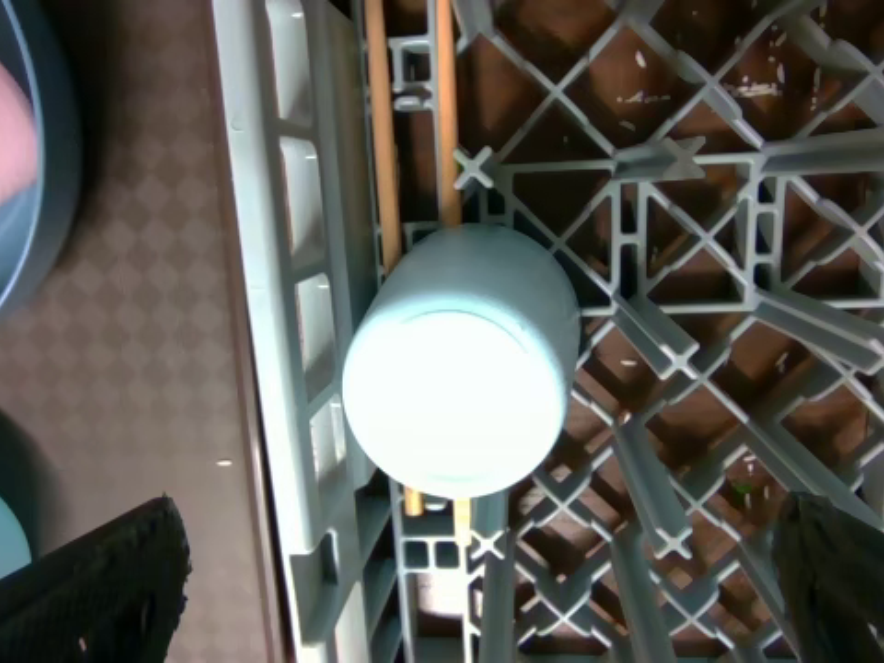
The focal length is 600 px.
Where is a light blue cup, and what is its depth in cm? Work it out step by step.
Location: (457, 376)
Edge pixels: (366, 311), (566, 411)
Apparent size = sqrt((566 - 366)^2 + (411 - 311)^2) = 224 px
Physical size: about 5.5 cm
Distance = focal length * physical size / apparent size = 600 * 5.5 / 224 = 14.7 cm
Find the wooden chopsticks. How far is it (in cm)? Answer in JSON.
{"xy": [380, 150], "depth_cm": 21.7}
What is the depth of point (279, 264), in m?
0.155
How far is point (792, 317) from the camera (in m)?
0.200
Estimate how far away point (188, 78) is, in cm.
23.9
